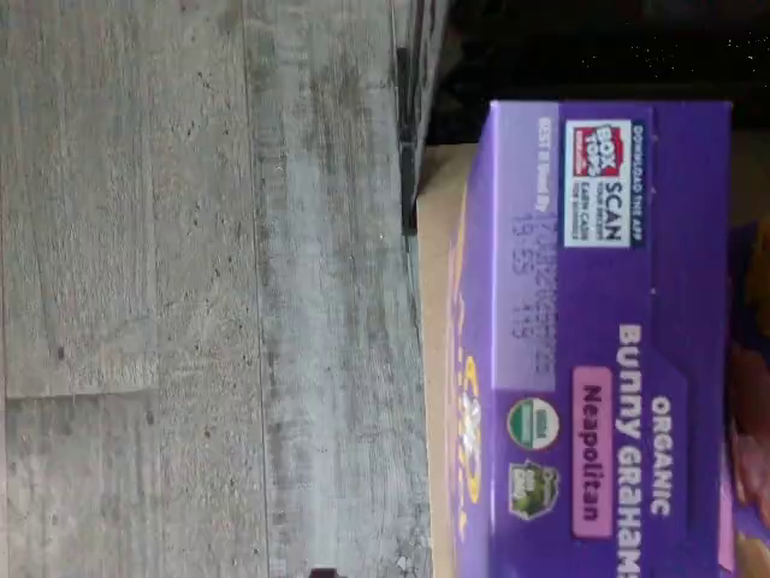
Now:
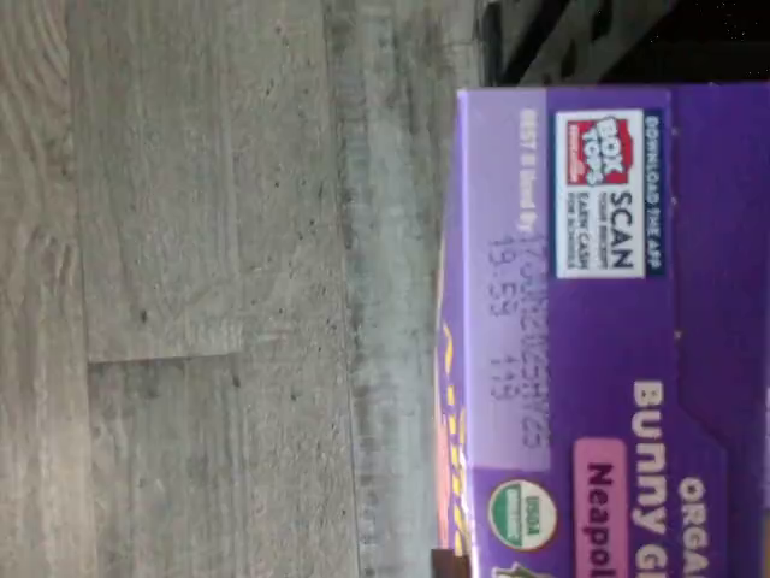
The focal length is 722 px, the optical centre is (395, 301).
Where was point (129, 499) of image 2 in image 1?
[42, 535]
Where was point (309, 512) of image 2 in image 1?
[221, 551]
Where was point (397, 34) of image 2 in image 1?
[315, 78]
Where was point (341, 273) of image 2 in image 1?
[257, 310]
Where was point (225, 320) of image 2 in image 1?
[141, 357]
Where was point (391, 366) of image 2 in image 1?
[306, 402]
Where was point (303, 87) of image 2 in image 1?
[223, 128]
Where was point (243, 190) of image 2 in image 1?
[162, 228]
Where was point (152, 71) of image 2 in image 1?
[76, 114]
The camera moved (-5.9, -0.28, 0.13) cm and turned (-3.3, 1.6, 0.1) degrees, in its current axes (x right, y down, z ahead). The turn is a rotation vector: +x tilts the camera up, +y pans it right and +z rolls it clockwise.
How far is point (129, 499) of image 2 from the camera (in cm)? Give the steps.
In image 1: (42, 535)
Lens distortion: small
Without the rotation = (42, 535) rotated by (3.3, -1.6, -0.1) degrees = (23, 493)
Disparity in x = 23 - 129 = -106 px
Pixels from centre = 23 - 395 = -372 px
Depth = (focal length * move right - pixels from centre * move ahead) / disparity = (722 * (-5.9) - (-372) * 0.13) / (-106) = (-4259.8 - (-48.36)) / (-106) = -4211.44 / (-106) = 39.7 cm
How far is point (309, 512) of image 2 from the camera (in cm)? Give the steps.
In image 1: (221, 551)
Lens distortion: small
Without the rotation = (221, 551) rotated by (3.3, -1.6, -0.1) degrees = (203, 507)
Disparity in x = 203 - 309 = -106 px
Pixels from centre = 203 - 395 = -192 px
Depth = (focal length * move right - pixels from centre * move ahead) / disparity = (722 * (-5.9) - (-192) * 0.13) / (-106) = (-4259.8 - (-24.96)) / (-106) = -4234.84 / (-106) = 40.0 cm
